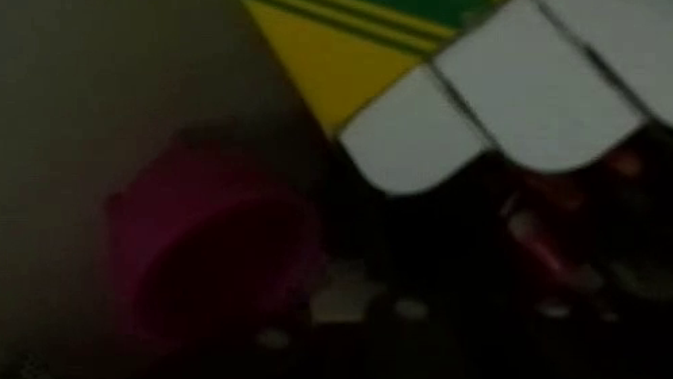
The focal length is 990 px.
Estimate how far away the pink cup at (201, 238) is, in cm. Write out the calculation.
Real span ≈ 5.6 cm
Endpoints: (106, 272), (310, 201)
Span in the image = √((310 - 106)² + (272 - 201)²) = 216 px
Depth = focal length × real span / span in the image = 990 × 5.6 / 216 = 25.7 cm
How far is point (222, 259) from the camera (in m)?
0.265
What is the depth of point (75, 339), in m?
0.297
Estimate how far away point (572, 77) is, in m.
0.155
